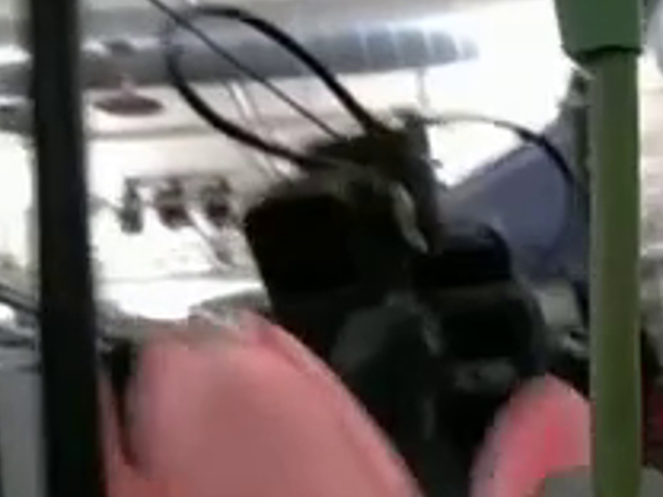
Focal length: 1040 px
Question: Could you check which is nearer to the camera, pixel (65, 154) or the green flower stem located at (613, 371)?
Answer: The green flower stem located at (613, 371), by the look of it.

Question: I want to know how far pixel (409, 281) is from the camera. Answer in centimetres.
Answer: The depth is 41.8 centimetres.

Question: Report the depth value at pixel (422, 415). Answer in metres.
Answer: The depth is 0.371 metres.

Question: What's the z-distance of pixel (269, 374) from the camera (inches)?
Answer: 5.7 inches from the camera.

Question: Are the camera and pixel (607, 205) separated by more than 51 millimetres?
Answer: Yes.

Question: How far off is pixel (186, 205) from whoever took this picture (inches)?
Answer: The depth is 185.5 inches.

